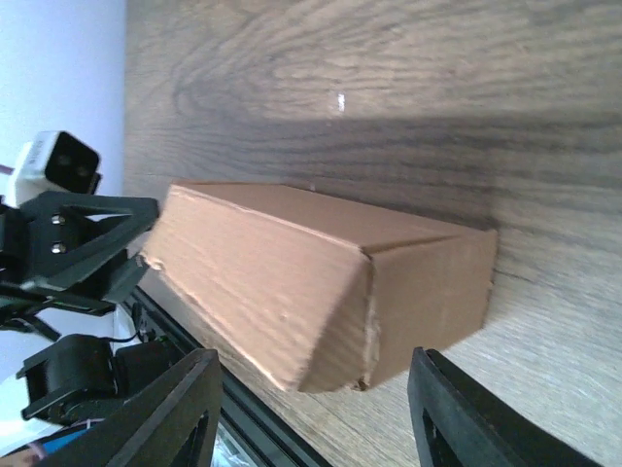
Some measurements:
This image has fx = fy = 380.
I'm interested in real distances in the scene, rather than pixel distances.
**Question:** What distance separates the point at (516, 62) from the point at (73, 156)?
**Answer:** 302 millimetres

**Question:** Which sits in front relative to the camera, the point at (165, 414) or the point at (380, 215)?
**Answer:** The point at (165, 414)

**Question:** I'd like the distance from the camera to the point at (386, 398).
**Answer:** 239 millimetres

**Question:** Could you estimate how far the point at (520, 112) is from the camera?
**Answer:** 172 millimetres

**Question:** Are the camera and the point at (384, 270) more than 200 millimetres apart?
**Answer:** No

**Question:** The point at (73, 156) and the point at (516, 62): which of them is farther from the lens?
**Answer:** The point at (73, 156)

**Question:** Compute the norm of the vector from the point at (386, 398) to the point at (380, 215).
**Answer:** 121 millimetres

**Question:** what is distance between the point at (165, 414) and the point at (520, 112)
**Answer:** 184 millimetres

